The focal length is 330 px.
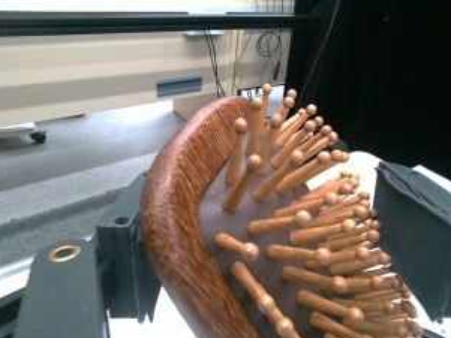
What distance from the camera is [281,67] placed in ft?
5.27

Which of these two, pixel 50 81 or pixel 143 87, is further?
pixel 143 87

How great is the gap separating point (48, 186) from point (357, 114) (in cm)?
134.4

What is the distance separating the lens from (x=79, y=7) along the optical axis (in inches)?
40.00

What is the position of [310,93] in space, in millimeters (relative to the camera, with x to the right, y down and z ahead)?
(352, -311, 1319)

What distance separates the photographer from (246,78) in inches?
61.51

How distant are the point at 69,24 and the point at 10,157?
0.98 metres

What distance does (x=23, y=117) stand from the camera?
112.3 cm

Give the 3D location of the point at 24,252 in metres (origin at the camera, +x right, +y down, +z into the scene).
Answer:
(-0.638, 0.265, 1.064)

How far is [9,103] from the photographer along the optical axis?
1.08 m

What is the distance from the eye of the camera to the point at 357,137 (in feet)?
4.79

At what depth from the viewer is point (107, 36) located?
1.12m

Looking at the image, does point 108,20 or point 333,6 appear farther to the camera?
point 333,6

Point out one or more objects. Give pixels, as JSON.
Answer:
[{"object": "wooden pins", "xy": [303, 218]}]

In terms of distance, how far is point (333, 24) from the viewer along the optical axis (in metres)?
1.18

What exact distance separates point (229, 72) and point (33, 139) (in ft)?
3.28

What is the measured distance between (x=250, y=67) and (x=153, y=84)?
488 millimetres

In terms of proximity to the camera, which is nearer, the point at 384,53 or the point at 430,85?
the point at 430,85
